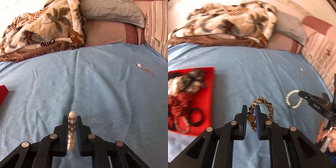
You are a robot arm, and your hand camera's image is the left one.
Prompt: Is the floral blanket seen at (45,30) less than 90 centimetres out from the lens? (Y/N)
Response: Y.

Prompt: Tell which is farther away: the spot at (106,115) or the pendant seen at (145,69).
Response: The pendant seen at (145,69).

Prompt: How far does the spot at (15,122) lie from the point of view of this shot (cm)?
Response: Roughly 17.4 centimetres.

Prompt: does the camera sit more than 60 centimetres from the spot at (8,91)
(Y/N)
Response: N.

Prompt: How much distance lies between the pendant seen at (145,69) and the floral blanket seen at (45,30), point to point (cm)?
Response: Roughly 48.2 centimetres.

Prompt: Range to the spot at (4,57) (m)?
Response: Roughly 0.504 metres.

